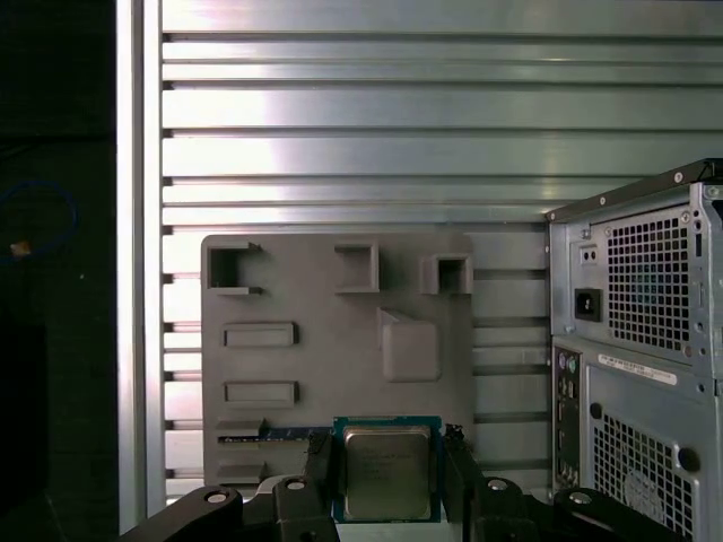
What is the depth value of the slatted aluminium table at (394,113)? 37.1 cm.
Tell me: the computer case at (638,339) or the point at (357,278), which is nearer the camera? The computer case at (638,339).
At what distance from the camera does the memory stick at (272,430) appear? 35.0 cm.
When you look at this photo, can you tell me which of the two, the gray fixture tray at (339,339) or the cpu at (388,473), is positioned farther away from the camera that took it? The gray fixture tray.
